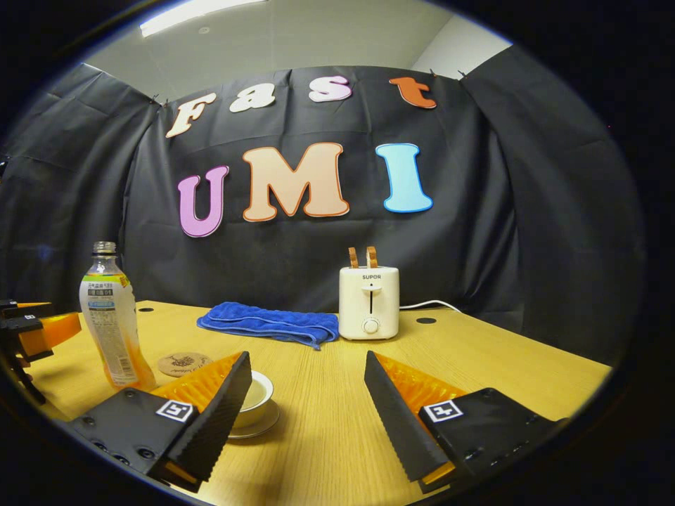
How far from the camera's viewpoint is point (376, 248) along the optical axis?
2.369 feet

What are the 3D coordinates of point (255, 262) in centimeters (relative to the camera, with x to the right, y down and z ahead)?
(-27.7, 3.6, 73.3)

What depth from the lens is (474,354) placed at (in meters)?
0.299

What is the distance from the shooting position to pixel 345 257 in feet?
2.423

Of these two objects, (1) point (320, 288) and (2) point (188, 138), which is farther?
(2) point (188, 138)

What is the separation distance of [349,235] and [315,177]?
267 millimetres

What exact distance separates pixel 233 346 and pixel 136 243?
32.21 inches

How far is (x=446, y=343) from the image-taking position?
37.2 centimetres

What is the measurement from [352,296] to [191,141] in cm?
111.0

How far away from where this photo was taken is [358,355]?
0.352 metres

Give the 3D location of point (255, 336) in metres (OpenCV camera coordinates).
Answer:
(-0.170, 0.203, 0.429)

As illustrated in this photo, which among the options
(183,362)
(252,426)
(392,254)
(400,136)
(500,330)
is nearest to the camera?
(252,426)

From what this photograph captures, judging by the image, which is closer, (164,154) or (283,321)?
(283,321)

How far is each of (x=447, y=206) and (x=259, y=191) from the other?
65.3 cm

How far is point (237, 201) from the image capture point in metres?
0.755

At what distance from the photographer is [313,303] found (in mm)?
733

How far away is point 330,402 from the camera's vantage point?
0.692ft
